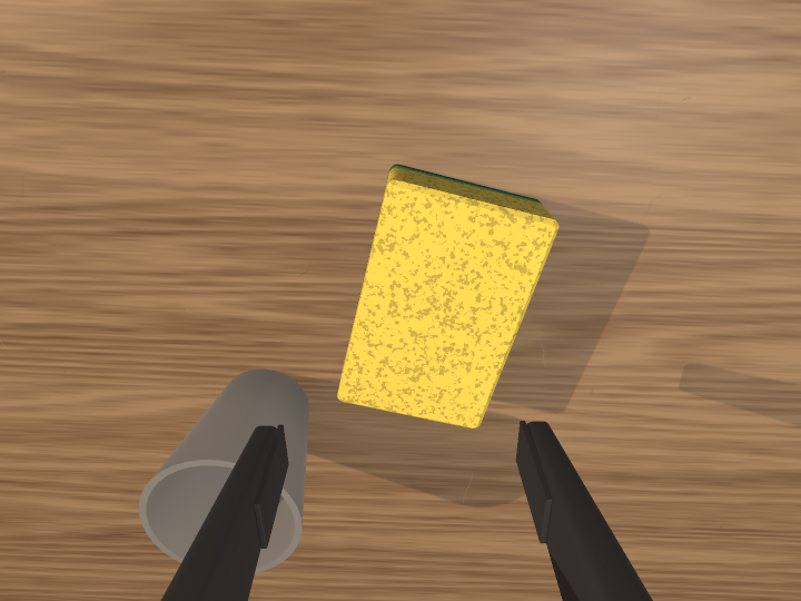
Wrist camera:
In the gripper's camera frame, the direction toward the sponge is up.
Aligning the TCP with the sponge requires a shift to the right.
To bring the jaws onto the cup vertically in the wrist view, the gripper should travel 1.6 inches down.
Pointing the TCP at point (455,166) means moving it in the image up.
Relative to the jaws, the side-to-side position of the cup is 2.9 inches left.
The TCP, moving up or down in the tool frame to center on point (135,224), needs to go 1.2 inches up.
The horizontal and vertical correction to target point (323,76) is 1.2 inches left and 3.8 inches up.
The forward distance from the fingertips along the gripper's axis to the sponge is 3.1 inches.
